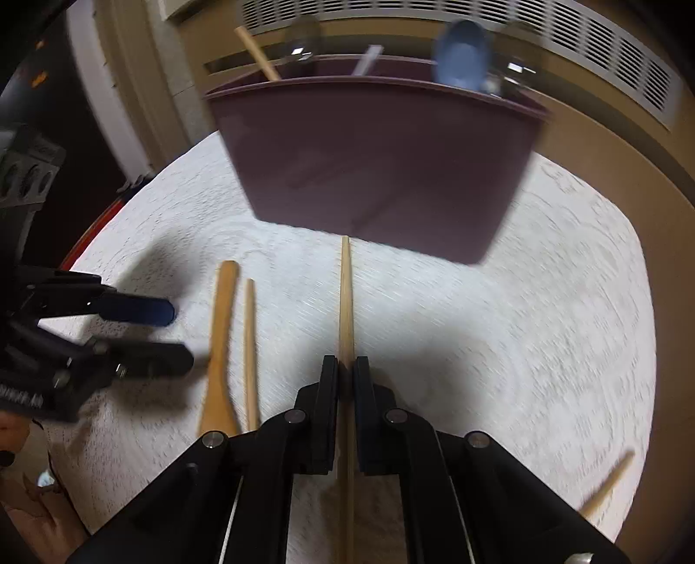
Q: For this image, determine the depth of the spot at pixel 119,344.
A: approx. 8.4 centimetres
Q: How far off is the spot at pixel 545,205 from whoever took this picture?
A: approx. 18.3 centimetres
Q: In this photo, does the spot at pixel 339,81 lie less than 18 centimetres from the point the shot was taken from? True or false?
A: true
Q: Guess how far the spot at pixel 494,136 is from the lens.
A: approx. 8.4 centimetres
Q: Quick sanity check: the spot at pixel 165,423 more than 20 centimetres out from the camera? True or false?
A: false
